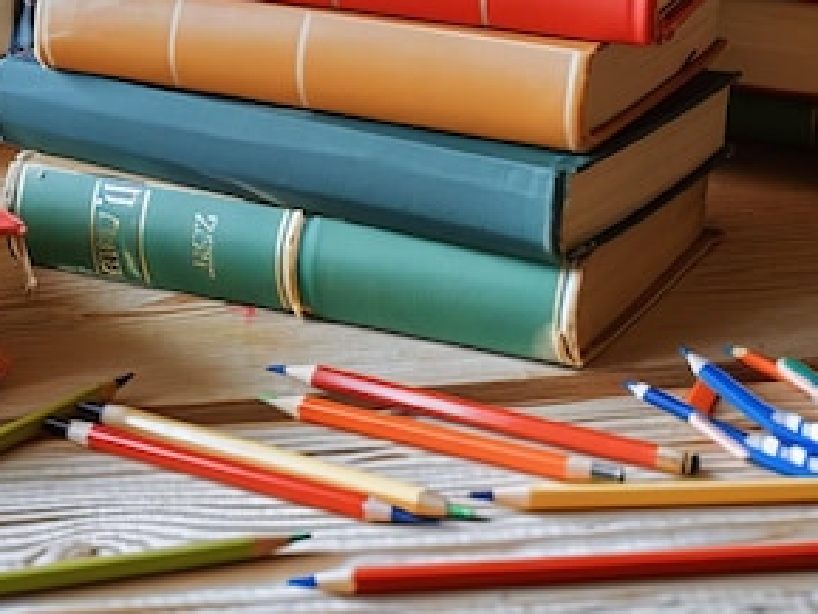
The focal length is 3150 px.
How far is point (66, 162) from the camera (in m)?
1.13
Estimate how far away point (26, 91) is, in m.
1.13
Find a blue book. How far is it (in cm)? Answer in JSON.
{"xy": [366, 157], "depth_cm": 106.2}
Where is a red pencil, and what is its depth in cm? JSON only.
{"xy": [496, 417], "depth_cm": 100.5}
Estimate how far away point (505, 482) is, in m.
0.98
